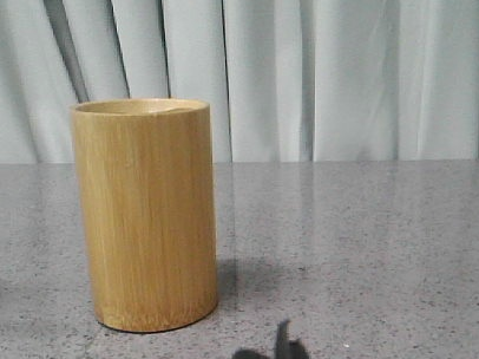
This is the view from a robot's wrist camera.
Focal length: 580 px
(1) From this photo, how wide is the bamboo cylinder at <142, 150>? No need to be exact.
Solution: 8 centimetres
